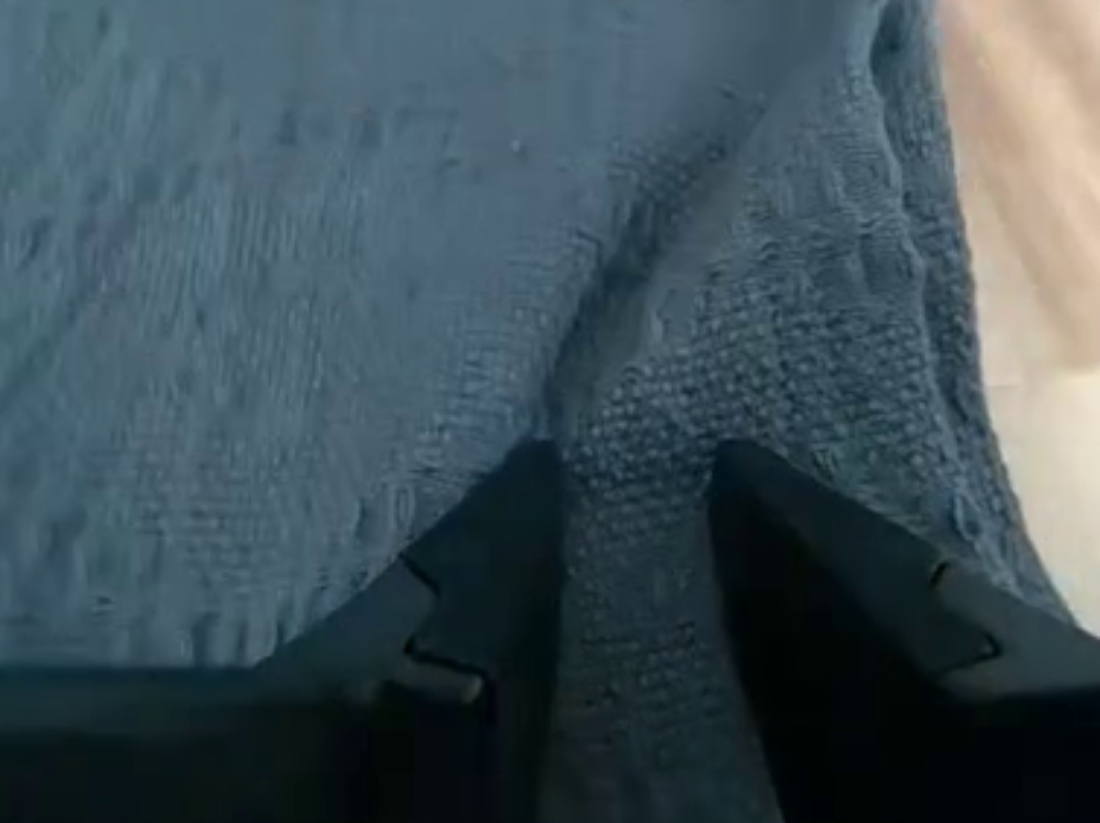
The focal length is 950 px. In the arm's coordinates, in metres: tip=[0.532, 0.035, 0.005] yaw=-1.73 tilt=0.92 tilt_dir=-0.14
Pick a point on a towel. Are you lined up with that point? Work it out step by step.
Towel: pixel (208, 202)
Where the gripper would land if lowered straight down: (649, 491)
Gap right in the image ~ -0.056 m
Gap up in the image ~ 0.039 m
Image right, in the arm's axes = (cos(yaw), sin(yaw)) = (cos(-1.73), sin(-1.73)) = (-0.159, -0.987)
Image up, in the arm's axes = (-sin(yaw), cos(yaw)) = (0.987, -0.159)
Move = gap right * image right + gap up * image up = -0.056 * (-0.159, -0.987) + 0.039 * (0.987, -0.159) = (0.047, 0.049) m
New position = tip + move = (0.532, 0.035) + (0.047, 0.049) = (0.579, 0.084) m
Length of the move = sqrt(0.047**2 + 0.049**2) = 0.068 m
Lined up (within 0.02 m)? 0.068 >= 0.02, so no
